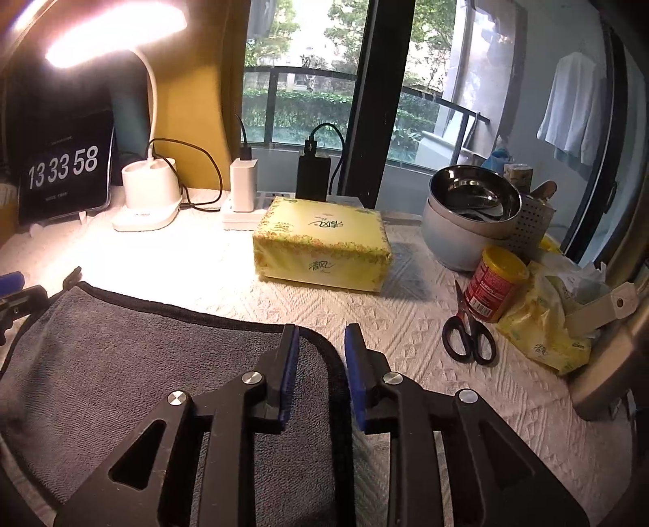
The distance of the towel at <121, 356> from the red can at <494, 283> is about 32.0 centimeters.
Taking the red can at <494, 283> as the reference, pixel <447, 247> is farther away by 6.4 centimeters.
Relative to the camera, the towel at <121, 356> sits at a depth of 12.9 centimeters.
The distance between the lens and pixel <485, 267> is 20.6 centimeters.
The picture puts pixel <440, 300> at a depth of 23.7 centimeters.
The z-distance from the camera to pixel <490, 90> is 136.4 centimeters.
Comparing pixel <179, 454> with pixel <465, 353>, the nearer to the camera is pixel <179, 454>.
